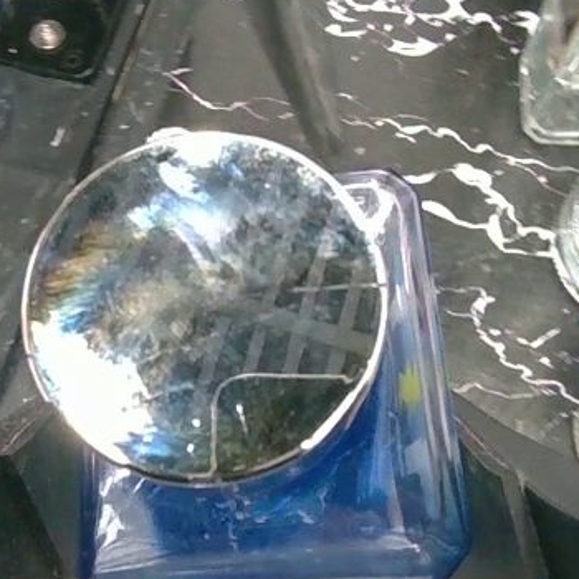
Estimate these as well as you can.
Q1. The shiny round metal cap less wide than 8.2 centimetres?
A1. yes

